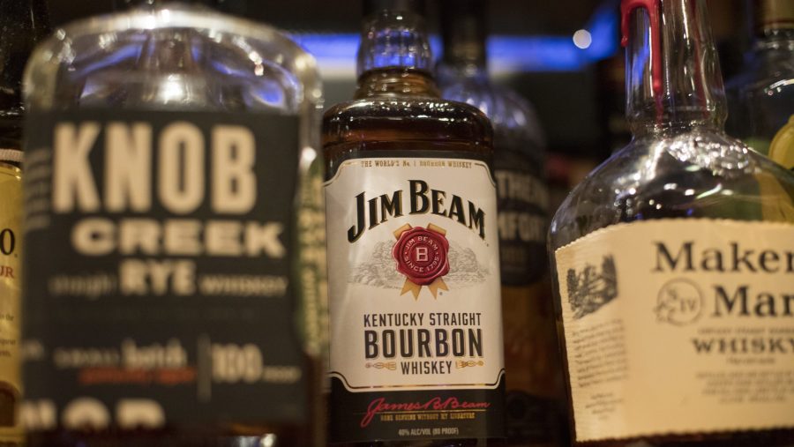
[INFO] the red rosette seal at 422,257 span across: 0.9 inches.
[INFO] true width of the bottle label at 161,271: 3.9 inches.
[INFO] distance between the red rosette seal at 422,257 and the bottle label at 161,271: 5.2 inches.
